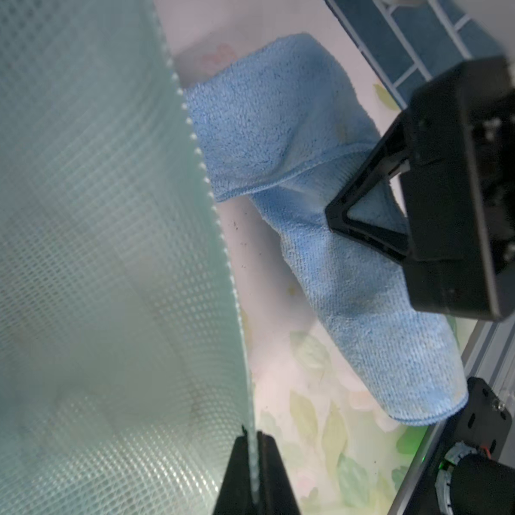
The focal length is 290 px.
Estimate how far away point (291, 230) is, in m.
0.18
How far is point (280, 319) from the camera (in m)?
0.24
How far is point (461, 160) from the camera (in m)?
0.07
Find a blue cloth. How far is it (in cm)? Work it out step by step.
Location: (296, 134)
Endpoints: (238, 59), (439, 419)
Size in pixels = sqrt((439 - 238)^2 + (419 - 59)^2) = 412 px
Real size ≈ 21.0 cm
Depth = focal length * real size / size in pixels = 290 * 21.0 / 412 = 14.8 cm
